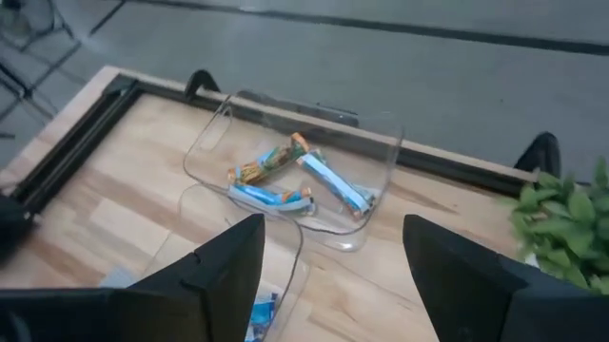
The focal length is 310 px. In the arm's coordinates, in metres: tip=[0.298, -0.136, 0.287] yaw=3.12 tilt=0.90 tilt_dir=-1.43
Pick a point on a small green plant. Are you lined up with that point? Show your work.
Small green plant: pixel (571, 203)
Where the gripper would land if it went straight down: (365, 314)
Offset right in the image ≈ 0.193 m
Offset up in the image ≈ 0.077 m
Image right, in the arm's axes = (cos(yaw), sin(yaw)) = (cos(3.12), sin(3.12)) = (-1.000, 0.022)
Image up, in the arm's axes = (-sin(yaw), cos(yaw)) = (-0.022, -1.000)
Move = offset right · image right + offset up · image up = 0.193 · (-1.000, 0.022) + 0.077 · (-0.022, -1.000) = (-0.195, -0.073) m
Target = tip + move = (0.298, -0.136) + (-0.195, -0.073) = (0.103, -0.209) m
Length of the move = √((-0.195)² + (-0.073)²) = 0.208 m
Lined up (within 0.02 m)? 0.208 ≥ 0.02, so no
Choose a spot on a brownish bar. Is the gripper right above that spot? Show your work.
Brownish bar: pixel (271, 161)
Where the gripper would land if it went straight down: (365, 314)
Offset right in the image ≈ -0.122 m
Offset up in the image ≈ 0.213 m
Image right, in the arm's axes = (cos(yaw), sin(yaw)) = (cos(3.12), sin(3.12)) = (-1.000, 0.022)
Image up, in the arm's axes = (-sin(yaw), cos(yaw)) = (-0.022, -1.000)
Move = offset right · image right + offset up · image up = -0.122 · (-1.000, 0.022) + 0.213 · (-0.022, -1.000) = (0.117, -0.216) m
Target = tip + move = (0.298, -0.136) + (0.117, -0.216) = (0.415, -0.352) m
Length of the move = √(0.117² + (-0.216)²) = 0.246 m
Lined up (within 0.02 m)? 0.246 ≥ 0.02, so no
